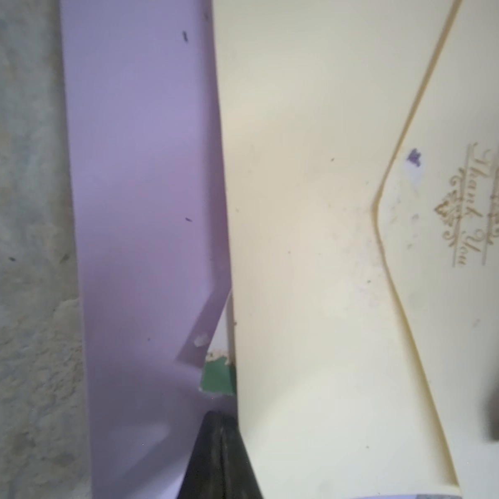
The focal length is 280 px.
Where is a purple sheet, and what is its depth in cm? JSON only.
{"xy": [141, 84], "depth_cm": 7.2}
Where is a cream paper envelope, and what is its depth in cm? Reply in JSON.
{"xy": [470, 200], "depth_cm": 9.2}
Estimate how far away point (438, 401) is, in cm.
10.3
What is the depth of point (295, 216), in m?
0.09
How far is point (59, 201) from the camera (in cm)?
7.4
